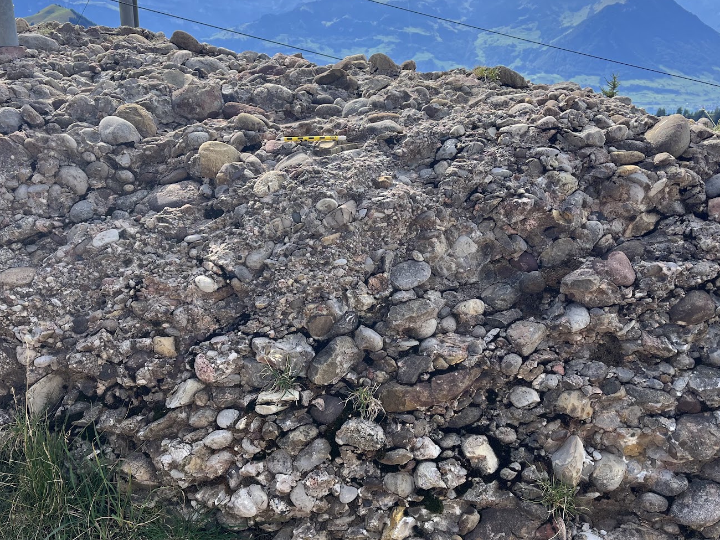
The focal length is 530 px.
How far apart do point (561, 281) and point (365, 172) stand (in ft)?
5.45

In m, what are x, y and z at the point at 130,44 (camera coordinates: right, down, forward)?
(-3.14, -3.09, 6.99)

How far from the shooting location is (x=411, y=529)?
10.8ft

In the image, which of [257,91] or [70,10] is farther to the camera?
[70,10]

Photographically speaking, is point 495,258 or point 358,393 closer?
point 358,393

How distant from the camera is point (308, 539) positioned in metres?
3.21

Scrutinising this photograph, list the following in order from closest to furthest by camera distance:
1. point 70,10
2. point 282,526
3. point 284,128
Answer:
point 282,526 → point 284,128 → point 70,10

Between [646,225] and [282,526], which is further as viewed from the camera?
[646,225]

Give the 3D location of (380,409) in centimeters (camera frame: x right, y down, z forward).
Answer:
(13, 89, 340)

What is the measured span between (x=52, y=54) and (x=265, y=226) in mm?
4951

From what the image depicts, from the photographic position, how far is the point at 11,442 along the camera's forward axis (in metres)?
3.25

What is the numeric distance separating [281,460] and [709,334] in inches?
117

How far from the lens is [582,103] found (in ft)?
15.5

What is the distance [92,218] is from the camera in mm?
4166

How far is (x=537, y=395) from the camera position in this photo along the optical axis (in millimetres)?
3555

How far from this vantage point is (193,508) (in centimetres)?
329

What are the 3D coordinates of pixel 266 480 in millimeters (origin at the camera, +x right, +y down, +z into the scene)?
(-588, 1309, 3248)

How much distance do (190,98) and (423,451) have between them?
4047mm

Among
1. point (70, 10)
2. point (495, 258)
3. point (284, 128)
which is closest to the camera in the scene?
point (495, 258)

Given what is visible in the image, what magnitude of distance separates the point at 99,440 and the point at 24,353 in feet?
2.74

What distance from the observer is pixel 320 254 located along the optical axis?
3772 millimetres

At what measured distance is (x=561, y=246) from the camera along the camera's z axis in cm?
402

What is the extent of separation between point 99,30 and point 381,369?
23.4ft
